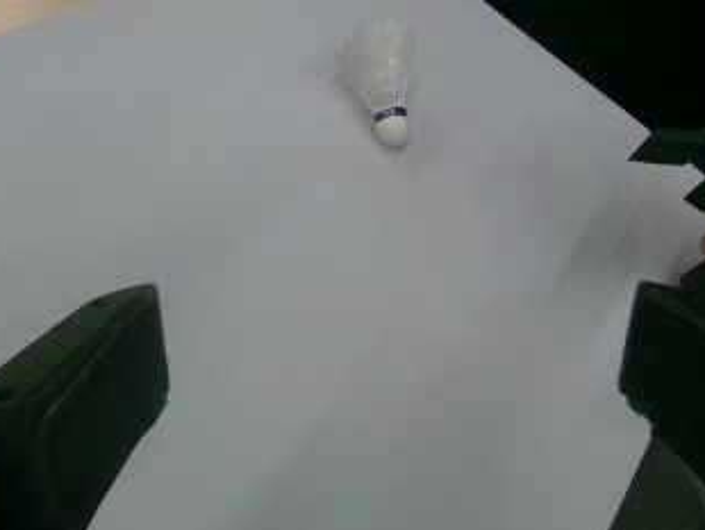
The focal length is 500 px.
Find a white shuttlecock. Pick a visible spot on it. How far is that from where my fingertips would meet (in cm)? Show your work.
Where the fingertips would meet: at (386, 305), depth ≈ 11.4 cm
White shuttlecock: at (374, 51), depth ≈ 35.2 cm
Forward = object depth − fingertip depth = 35.2 − 11.4 = 23.8 cm
Right of the fingertips ≈ 1.2 cm
Down from the fingertips ≈ -16.6 cm
Straight-line distance = √(forward² + right² + down²) = √(23.8² + 1.2² + (-16.6)²) = 29.0 cm
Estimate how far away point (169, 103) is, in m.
0.339
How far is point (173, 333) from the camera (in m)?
0.274
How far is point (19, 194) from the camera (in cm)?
28.3
